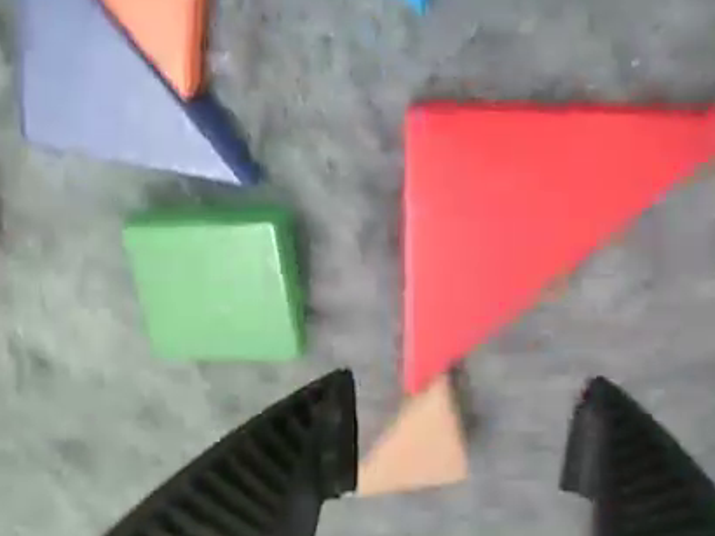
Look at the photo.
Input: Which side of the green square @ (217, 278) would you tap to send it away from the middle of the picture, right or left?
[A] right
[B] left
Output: A
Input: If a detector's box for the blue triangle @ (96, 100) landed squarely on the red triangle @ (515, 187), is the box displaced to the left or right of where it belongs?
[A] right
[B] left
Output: A
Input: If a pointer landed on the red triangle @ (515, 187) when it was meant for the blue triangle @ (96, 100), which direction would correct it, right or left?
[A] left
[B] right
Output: A
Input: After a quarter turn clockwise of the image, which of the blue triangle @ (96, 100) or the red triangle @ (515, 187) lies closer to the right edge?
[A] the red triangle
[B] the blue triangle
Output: B
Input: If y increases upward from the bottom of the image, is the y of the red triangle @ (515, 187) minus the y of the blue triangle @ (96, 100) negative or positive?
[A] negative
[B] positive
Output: A
